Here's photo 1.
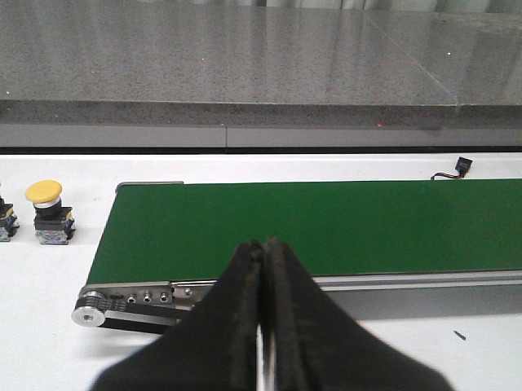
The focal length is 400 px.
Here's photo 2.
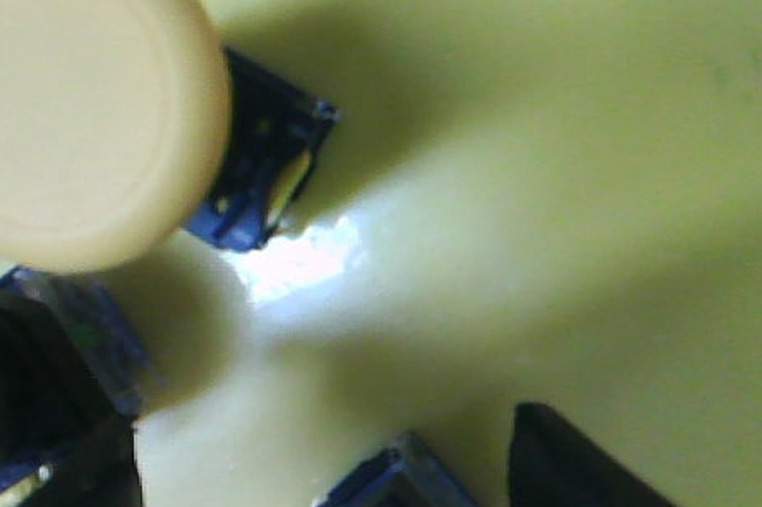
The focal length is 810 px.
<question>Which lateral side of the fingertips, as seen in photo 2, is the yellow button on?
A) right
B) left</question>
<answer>B)</answer>
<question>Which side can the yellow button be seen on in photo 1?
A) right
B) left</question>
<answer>B)</answer>
